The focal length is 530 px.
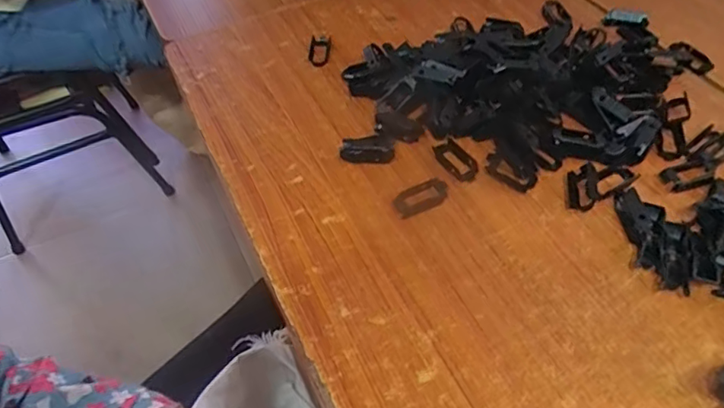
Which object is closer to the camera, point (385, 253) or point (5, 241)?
point (385, 253)

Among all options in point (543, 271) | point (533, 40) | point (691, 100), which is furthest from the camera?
point (533, 40)

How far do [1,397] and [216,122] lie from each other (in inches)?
13.08

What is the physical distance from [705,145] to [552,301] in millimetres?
241

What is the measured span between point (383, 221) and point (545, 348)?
0.17 metres

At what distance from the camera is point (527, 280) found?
0.43m

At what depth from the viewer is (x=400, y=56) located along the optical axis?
0.60 m

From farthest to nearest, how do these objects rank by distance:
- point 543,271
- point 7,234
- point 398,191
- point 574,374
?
point 7,234 > point 398,191 > point 543,271 > point 574,374

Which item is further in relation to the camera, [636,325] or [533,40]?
[533,40]

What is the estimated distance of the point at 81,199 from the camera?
50.75 inches

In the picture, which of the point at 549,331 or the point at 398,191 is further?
the point at 398,191

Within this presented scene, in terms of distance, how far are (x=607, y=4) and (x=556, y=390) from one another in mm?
519

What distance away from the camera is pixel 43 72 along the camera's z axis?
3.306 ft

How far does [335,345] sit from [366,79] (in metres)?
0.29

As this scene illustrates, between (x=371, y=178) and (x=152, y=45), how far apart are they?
662 mm

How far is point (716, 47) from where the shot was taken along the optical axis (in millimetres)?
616

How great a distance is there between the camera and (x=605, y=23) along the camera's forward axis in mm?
640

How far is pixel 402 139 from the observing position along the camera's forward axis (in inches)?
20.79

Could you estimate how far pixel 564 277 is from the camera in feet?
1.41

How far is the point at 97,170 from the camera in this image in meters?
1.32

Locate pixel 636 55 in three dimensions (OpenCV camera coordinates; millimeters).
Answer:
(310, -167, 600)

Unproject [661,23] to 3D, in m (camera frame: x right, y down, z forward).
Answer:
(0.360, -0.216, 0.639)

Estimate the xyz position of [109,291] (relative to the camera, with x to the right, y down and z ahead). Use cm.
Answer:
(-59.8, 20.6, 126.1)
